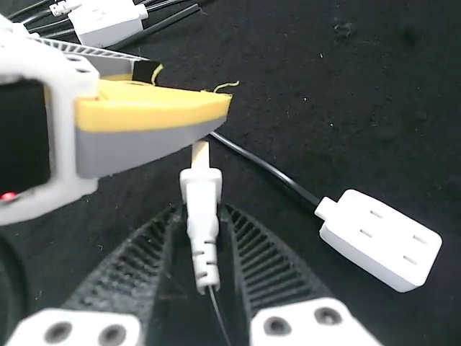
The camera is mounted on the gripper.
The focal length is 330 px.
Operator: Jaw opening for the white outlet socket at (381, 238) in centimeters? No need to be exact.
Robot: 3
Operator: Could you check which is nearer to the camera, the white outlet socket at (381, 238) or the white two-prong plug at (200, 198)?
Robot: white two-prong plug
